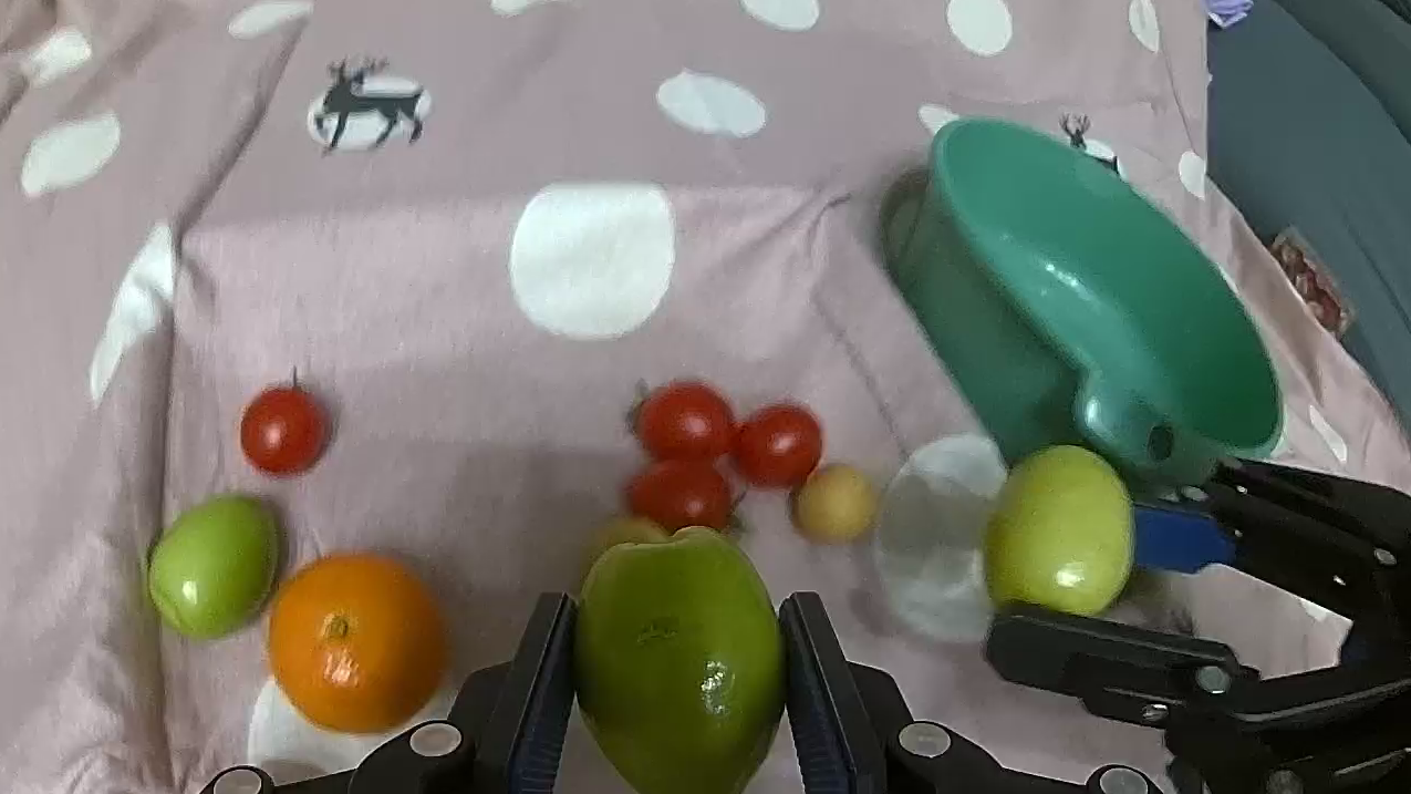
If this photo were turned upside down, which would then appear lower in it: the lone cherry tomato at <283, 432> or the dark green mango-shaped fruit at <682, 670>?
the lone cherry tomato

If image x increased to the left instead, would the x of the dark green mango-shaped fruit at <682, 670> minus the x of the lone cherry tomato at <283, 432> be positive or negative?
negative

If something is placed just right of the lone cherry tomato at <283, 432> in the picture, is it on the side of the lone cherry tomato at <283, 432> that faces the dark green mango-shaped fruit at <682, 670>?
yes

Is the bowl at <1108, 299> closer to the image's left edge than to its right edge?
no

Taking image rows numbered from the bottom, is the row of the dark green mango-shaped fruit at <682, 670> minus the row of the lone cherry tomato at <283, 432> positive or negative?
negative

